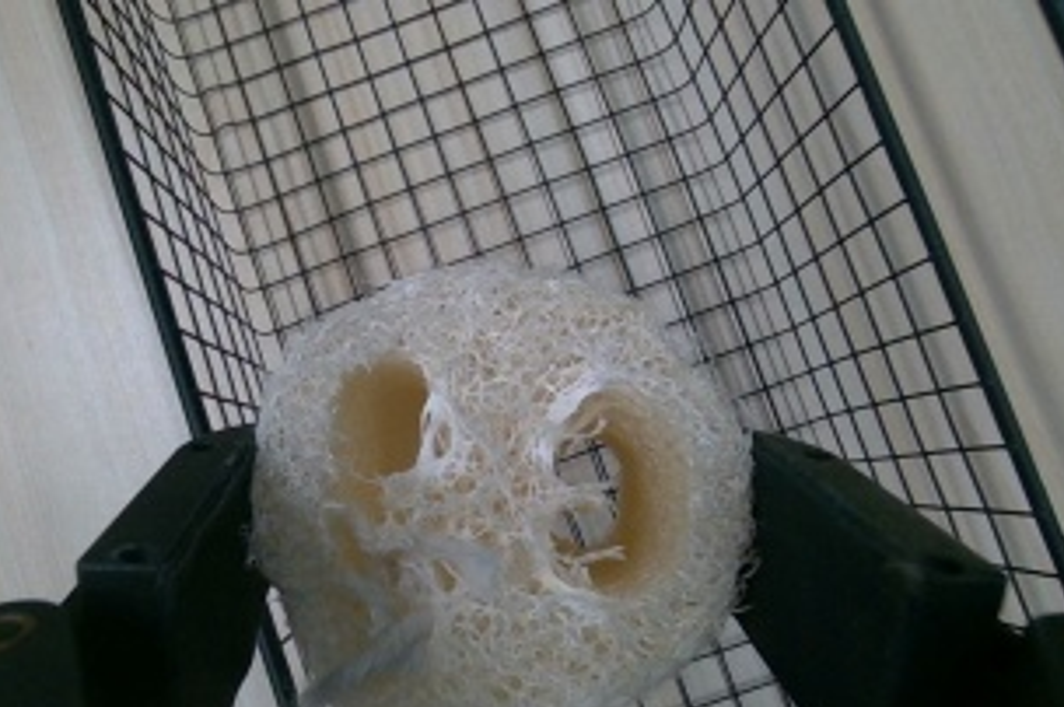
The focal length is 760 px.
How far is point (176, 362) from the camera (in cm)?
14.8
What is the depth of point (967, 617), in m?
0.065
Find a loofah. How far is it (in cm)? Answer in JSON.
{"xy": [481, 628], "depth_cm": 8.0}
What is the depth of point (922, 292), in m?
0.215
